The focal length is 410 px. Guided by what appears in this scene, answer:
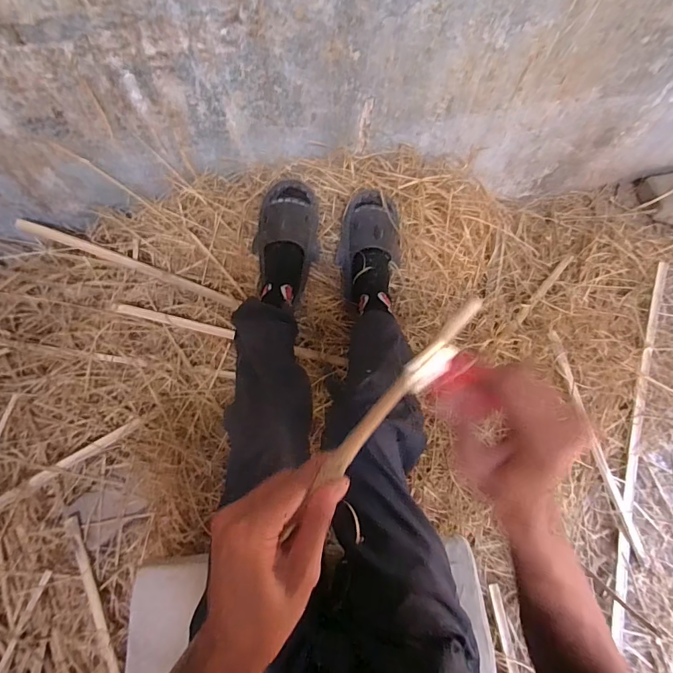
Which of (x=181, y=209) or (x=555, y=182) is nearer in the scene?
(x=181, y=209)

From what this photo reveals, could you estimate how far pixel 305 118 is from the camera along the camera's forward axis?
31.62 inches

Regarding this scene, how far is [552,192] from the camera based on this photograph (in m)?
1.132

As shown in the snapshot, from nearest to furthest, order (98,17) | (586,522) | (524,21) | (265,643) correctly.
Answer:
1. (265,643)
2. (98,17)
3. (524,21)
4. (586,522)

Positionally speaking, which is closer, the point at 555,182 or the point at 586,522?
the point at 586,522

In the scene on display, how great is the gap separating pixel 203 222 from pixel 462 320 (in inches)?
31.45

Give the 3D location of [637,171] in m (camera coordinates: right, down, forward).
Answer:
(0.819, -0.450, 1.109)

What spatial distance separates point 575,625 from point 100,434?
88.5cm

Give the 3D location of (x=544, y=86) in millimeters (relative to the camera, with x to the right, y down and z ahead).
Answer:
(418, -501, 817)

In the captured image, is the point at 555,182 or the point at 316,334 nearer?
the point at 316,334

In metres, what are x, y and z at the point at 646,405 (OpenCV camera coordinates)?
(0.709, 0.157, 0.931)

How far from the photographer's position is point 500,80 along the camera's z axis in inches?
31.00

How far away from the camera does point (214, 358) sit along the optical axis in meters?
0.890

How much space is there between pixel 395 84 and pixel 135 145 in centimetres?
51.3

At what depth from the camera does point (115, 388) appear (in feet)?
2.903

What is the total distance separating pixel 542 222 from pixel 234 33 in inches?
34.12

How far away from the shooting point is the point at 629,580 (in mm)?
825

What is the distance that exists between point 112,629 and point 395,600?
62.3cm

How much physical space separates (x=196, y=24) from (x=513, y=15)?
516mm

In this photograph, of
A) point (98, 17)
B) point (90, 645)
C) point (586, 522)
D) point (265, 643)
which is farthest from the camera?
point (586, 522)

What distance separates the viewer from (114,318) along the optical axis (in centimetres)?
90.1

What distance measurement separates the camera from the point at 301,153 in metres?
0.878

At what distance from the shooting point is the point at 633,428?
917 mm
